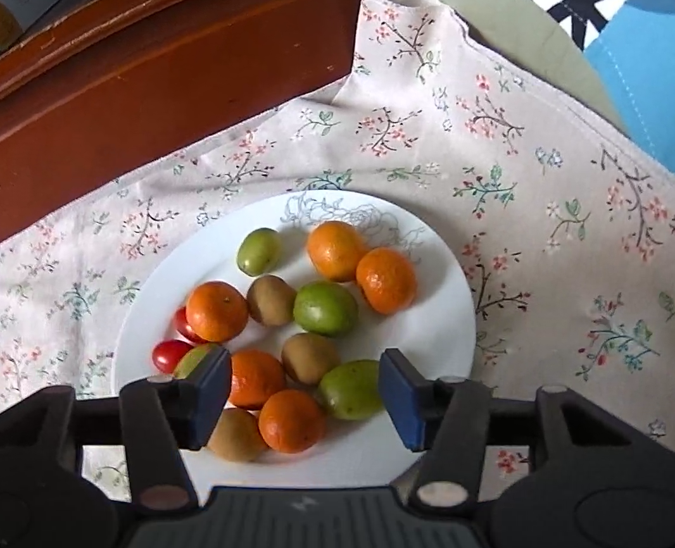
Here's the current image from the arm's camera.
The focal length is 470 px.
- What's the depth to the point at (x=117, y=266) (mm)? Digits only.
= 331
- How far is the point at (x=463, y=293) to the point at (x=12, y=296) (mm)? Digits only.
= 363
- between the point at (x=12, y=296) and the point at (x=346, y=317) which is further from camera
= point at (x=12, y=296)
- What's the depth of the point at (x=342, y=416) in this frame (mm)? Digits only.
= 208
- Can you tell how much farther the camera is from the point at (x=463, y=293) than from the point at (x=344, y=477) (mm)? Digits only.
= 41
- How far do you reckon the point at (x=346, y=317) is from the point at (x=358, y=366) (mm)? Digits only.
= 30
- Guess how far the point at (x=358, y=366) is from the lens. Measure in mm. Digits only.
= 210
